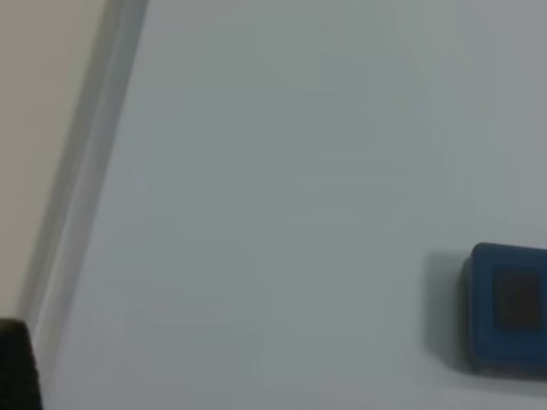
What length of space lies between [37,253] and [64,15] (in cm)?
15.0

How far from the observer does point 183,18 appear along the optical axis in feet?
1.51

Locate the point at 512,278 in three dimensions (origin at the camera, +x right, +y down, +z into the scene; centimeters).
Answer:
(10.2, 3.1, 34.9)

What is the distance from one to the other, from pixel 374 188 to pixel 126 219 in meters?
0.12

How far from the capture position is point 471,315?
0.34 m

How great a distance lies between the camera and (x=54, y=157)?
412mm

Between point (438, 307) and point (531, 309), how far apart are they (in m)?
0.04

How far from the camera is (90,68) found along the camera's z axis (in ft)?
1.45

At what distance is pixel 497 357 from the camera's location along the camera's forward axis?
1.085 ft

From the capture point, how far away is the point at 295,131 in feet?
1.37

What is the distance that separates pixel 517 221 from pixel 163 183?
172 mm

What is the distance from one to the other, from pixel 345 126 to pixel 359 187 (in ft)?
0.12

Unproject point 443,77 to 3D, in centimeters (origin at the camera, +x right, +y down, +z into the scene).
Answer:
(9.1, -6.9, 43.8)

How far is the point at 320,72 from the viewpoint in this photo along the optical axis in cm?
43.9

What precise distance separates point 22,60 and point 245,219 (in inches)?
6.16

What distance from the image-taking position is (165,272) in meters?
0.38

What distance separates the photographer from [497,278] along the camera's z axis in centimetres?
34.9

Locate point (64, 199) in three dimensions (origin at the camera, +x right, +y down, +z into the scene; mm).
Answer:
(-99, -3, 399)
